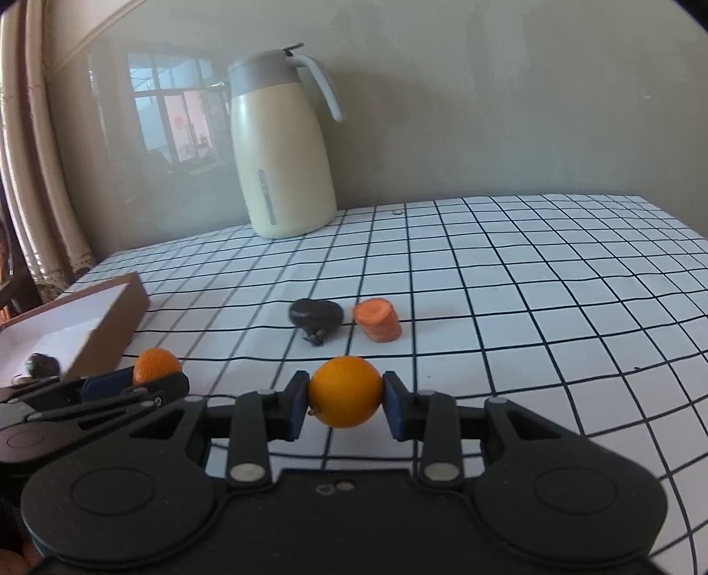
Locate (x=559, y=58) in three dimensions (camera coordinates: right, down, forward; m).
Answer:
(0.341, -0.391, 0.338)

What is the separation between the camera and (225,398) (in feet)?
0.683

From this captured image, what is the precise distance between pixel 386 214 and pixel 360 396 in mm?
385

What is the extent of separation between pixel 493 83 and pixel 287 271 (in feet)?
1.384

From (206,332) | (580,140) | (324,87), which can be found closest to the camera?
(206,332)

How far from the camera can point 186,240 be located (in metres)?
0.555

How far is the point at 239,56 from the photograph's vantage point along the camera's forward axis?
0.415 meters

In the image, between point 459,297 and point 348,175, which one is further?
point 348,175

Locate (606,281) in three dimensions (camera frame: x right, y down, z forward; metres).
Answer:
(0.238, -0.018, 0.235)

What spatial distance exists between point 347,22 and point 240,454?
1.819 feet

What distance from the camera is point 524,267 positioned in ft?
0.925

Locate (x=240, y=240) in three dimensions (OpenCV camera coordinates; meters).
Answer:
(-0.165, -0.094, 0.487)

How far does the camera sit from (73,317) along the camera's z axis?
33.5 centimetres

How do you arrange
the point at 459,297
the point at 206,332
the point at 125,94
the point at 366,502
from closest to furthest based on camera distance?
the point at 366,502, the point at 459,297, the point at 206,332, the point at 125,94

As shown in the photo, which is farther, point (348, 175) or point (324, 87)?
point (348, 175)

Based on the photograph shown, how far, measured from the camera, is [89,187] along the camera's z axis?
567 millimetres

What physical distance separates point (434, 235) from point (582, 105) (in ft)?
1.242

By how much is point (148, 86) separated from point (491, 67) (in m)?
0.608

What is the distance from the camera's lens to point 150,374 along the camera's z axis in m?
0.177

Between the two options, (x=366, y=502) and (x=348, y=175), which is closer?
(x=366, y=502)

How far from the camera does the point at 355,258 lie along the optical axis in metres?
0.358

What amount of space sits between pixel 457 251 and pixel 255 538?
1.093 feet

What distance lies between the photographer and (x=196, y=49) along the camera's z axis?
40.8 cm
